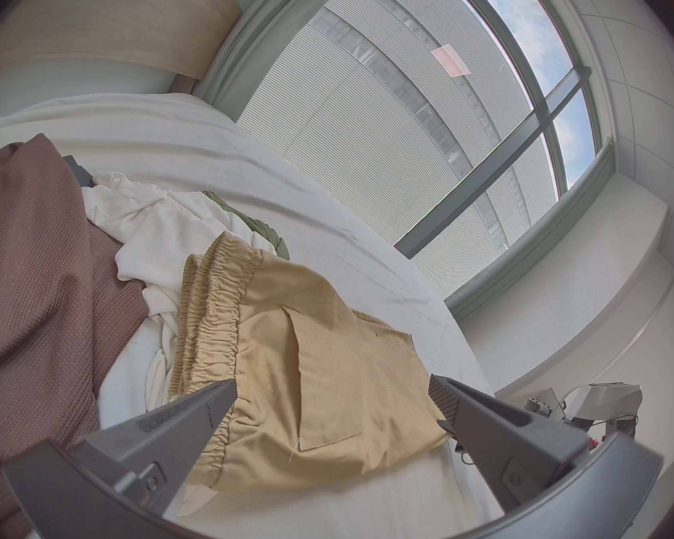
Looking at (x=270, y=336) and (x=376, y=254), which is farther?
(x=376, y=254)

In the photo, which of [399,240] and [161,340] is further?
[399,240]

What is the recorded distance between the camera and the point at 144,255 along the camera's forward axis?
131mm

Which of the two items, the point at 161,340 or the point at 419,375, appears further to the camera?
the point at 419,375

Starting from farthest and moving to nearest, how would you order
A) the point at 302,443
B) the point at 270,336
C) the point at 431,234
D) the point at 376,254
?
1. the point at 431,234
2. the point at 376,254
3. the point at 270,336
4. the point at 302,443

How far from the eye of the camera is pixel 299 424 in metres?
0.113

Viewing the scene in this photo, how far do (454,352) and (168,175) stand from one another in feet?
3.213

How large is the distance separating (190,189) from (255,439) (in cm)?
34.7

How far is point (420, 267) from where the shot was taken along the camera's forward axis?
4.998 ft

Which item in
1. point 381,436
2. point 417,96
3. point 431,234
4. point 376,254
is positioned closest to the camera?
point 381,436

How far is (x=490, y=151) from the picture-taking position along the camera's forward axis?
1132 mm

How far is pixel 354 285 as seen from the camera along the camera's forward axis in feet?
1.530

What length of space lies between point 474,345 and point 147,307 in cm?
221.3

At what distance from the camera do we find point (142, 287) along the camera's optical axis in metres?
0.118

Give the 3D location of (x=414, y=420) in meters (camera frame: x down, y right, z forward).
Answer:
(0.225, 0.118, 0.253)

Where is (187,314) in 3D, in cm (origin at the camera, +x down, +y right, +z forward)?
(2.7, -9.0, 10.6)

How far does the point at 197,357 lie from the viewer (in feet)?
0.292

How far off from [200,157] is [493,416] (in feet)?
1.796

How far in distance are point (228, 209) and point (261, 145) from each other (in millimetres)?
640

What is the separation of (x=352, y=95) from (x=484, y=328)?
2.096m

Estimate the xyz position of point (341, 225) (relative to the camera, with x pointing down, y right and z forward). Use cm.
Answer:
(-15.8, 1.6, 73.0)

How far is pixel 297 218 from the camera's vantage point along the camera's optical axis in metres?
0.492

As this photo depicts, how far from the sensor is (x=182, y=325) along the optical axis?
110 mm
